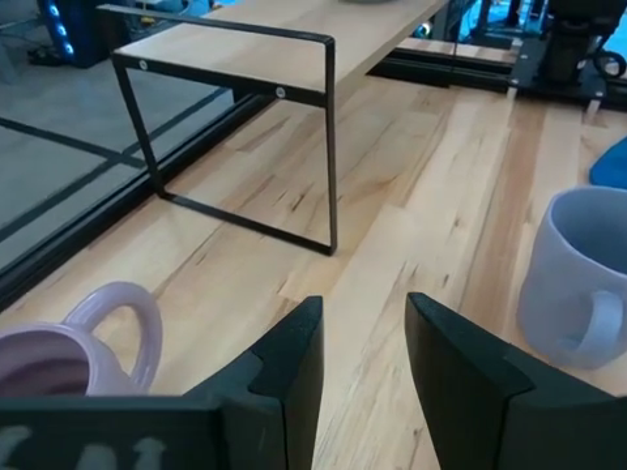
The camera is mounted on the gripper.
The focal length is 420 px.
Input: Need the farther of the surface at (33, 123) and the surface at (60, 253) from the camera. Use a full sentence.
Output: Of the two, the surface at (33, 123) and the surface at (60, 253), the farther is the surface at (33, 123).
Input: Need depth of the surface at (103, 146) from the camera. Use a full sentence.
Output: The camera sees the surface at (103, 146) at a depth of 223.8 cm.
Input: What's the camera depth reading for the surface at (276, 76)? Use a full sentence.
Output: The surface at (276, 76) appears at a camera distance of 30.0 cm.
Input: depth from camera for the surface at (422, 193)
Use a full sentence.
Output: Judging by eye, the surface at (422, 193) is 44.0 cm from the camera.
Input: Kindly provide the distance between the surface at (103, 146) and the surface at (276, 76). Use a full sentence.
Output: The real-world distance between the surface at (103, 146) and the surface at (276, 76) is approximately 224.2 cm.
